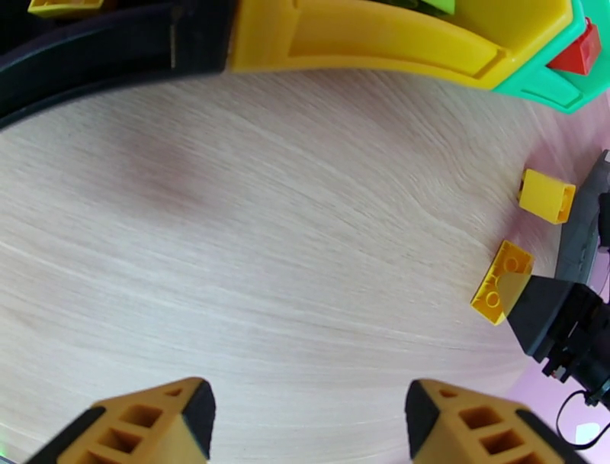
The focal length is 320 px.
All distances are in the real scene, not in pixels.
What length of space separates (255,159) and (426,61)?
0.258 ft

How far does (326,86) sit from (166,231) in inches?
3.58

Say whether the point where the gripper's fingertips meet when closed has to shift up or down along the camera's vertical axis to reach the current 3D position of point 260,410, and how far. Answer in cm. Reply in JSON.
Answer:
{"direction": "down", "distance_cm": 7.1}

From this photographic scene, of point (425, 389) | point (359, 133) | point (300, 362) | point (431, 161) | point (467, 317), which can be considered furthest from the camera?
point (467, 317)

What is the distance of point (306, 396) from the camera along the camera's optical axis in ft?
0.68

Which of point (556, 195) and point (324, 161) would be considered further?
point (556, 195)

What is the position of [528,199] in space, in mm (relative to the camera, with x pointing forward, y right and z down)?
(203, 173, -30)

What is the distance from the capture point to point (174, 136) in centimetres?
11.1

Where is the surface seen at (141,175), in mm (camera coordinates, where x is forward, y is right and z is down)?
(111, -65, -24)

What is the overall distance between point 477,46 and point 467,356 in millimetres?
303

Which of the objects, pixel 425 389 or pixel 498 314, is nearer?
pixel 425 389

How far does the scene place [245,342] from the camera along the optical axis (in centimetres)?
16.5

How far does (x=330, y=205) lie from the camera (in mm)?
151

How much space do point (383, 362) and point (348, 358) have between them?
3.9 cm

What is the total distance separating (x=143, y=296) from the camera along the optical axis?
132mm

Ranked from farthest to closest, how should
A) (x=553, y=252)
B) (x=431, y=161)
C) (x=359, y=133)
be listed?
(x=553, y=252) → (x=431, y=161) → (x=359, y=133)

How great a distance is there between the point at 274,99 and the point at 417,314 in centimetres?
17.3

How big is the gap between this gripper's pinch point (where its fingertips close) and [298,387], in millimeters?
121

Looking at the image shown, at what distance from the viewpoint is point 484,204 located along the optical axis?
7.83 inches

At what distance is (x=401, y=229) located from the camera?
6.87 inches

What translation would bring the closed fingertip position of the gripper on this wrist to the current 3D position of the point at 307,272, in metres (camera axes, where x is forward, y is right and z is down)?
(0.071, -0.002, -0.031)

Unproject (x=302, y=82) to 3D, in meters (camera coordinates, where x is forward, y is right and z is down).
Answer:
(0.121, -0.002, -0.064)

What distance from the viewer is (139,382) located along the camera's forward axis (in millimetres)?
149

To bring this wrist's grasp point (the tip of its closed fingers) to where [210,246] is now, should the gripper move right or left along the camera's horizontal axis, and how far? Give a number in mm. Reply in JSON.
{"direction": "left", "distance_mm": 44}

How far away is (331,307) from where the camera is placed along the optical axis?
178mm

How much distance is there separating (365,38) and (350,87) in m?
0.05

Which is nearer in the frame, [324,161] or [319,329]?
[324,161]
